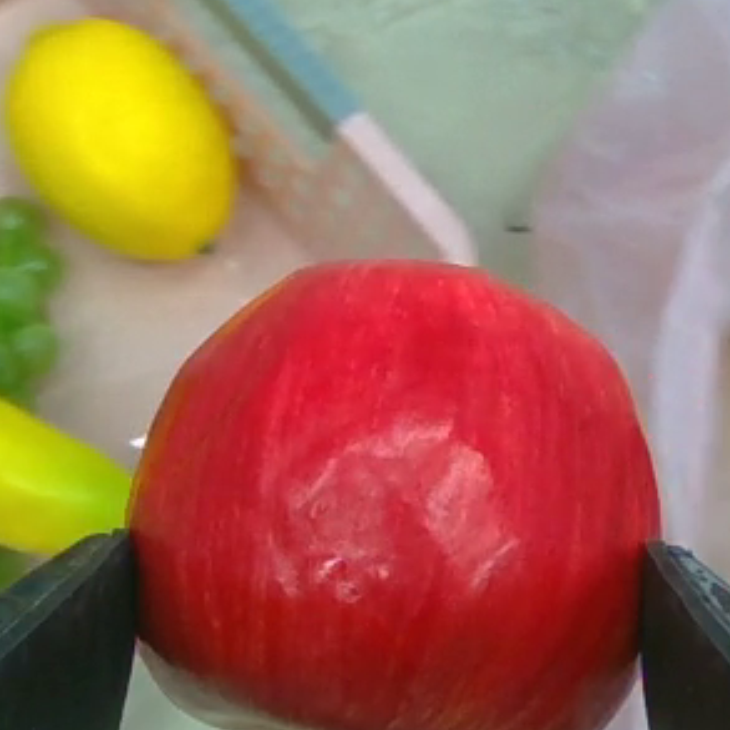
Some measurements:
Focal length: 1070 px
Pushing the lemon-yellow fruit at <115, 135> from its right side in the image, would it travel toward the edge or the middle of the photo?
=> the edge
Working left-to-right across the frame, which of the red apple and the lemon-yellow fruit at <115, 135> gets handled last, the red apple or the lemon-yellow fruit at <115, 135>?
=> the red apple
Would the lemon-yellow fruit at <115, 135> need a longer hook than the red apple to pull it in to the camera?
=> yes
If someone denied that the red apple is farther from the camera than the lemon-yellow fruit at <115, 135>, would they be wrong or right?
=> right
